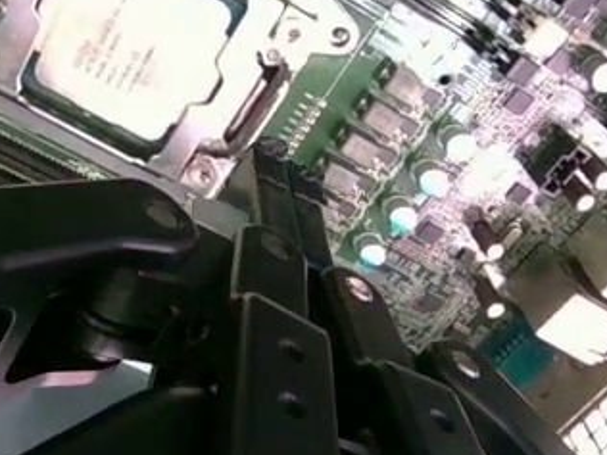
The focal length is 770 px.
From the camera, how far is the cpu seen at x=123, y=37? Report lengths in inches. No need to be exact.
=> about 8 in
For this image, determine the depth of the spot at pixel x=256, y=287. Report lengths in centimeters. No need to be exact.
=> about 11 cm
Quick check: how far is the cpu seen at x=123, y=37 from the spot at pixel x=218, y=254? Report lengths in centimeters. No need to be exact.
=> about 10 cm
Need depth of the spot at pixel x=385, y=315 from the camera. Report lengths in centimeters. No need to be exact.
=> about 12 cm
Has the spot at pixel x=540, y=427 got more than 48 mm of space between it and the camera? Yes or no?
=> yes
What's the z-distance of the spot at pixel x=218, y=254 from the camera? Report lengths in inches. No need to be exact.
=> about 5 in
